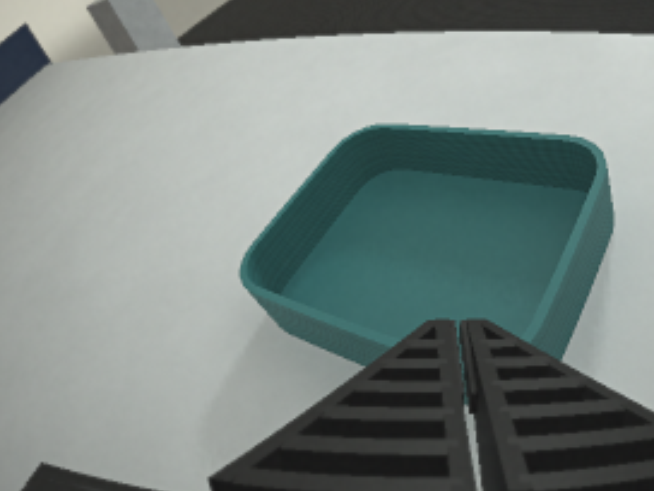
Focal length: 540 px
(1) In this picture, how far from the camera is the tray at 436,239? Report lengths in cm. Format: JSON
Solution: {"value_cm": 24.2}
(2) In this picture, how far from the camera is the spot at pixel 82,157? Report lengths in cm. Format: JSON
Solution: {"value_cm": 57.6}
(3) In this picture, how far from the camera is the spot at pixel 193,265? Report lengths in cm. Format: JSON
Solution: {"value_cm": 32.3}
